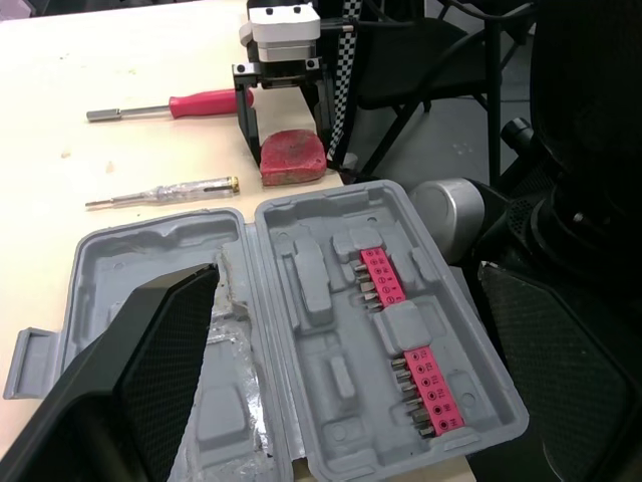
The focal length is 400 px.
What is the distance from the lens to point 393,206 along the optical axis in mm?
311

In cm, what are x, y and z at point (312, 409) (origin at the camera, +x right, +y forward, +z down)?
(-0.3, 21.5, 9.1)

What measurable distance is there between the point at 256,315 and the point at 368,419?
0.09m

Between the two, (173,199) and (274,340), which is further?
(173,199)

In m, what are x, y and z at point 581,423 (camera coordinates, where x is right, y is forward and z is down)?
(0.045, 0.066, 0.031)

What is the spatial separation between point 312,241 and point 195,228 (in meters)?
0.09

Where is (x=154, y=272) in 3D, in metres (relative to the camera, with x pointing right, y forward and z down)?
(-0.120, 0.286, 0.022)

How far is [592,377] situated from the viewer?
6.3 cm

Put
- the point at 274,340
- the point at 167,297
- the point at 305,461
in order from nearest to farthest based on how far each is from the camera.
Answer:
the point at 167,297 → the point at 305,461 → the point at 274,340

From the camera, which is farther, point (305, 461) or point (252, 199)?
point (252, 199)

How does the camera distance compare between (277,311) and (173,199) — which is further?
(173,199)

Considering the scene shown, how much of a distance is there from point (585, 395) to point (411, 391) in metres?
0.17

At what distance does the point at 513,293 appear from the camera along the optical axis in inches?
3.42

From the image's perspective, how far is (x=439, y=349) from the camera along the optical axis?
9.34 inches

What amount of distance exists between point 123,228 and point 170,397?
0.828 ft

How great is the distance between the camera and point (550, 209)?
0.33 m

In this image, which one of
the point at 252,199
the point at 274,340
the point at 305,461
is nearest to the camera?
the point at 305,461

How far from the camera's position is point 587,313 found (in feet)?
0.22

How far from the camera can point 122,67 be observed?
49.4 centimetres

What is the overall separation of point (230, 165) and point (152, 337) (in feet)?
1.09

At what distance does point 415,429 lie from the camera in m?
0.21

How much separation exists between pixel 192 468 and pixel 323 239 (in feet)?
0.55

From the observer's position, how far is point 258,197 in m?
0.35
